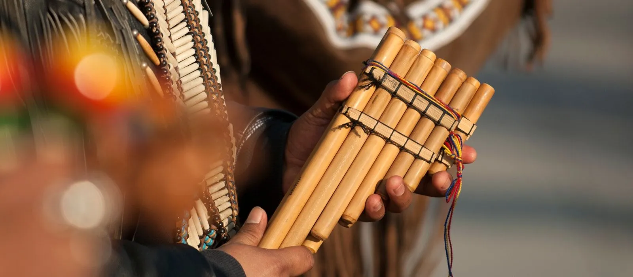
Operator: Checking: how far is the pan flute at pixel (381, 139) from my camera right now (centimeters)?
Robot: I'd say 117.0 cm.
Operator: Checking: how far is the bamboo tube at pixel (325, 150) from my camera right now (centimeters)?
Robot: I'd say 116.1 cm.
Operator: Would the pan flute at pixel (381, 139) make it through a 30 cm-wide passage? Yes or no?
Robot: yes
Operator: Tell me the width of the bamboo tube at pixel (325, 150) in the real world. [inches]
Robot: Around 0.8 in, I'd say.
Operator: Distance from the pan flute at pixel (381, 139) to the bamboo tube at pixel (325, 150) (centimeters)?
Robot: Just about 6.5 cm.
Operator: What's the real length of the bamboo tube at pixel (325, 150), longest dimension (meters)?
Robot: 0.284 m or so.
